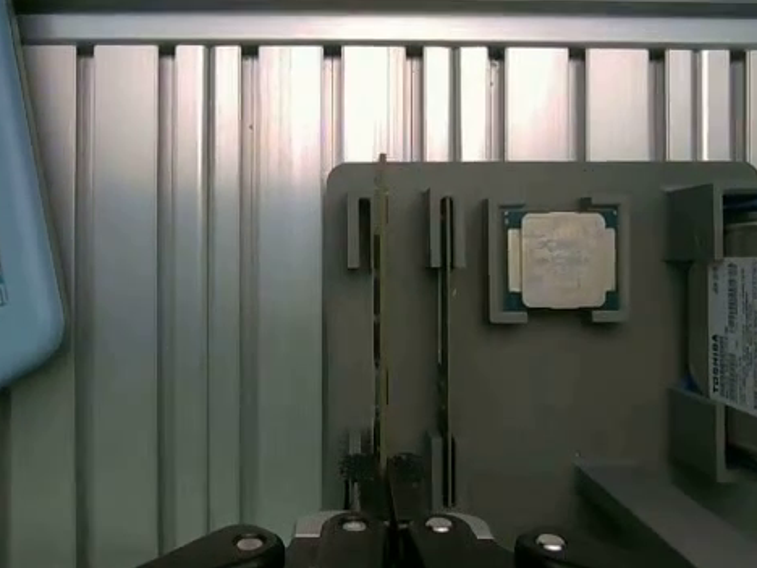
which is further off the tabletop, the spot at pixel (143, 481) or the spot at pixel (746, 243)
spot at pixel (746, 243)
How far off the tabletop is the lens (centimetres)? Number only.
30.7
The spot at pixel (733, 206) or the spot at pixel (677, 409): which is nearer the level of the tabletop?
spot at pixel (677, 409)
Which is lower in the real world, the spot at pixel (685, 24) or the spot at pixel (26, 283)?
spot at pixel (685, 24)
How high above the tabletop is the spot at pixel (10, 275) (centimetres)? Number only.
3.5
